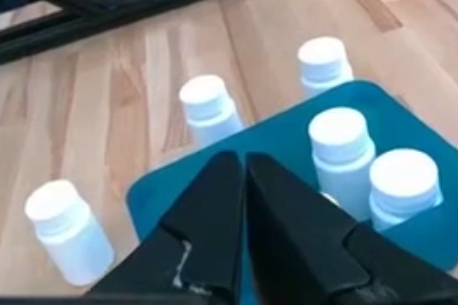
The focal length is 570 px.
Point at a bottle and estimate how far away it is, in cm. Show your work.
Position in the image: (72, 237)
Endpoints: (46, 248), (94, 217)
Size in pixels = sqrt((94 - 46)**2 + (248 - 217)**2) = 57 px
Real size ~ 3.8 cm
Depth = focal length * real size / size in pixels = 570 * 3.8 / 57 = 38.0 cm
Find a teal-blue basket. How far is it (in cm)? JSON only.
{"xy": [429, 236], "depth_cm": 30.2}
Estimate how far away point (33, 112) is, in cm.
63.1
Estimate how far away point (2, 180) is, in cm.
54.5
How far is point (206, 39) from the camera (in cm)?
65.1
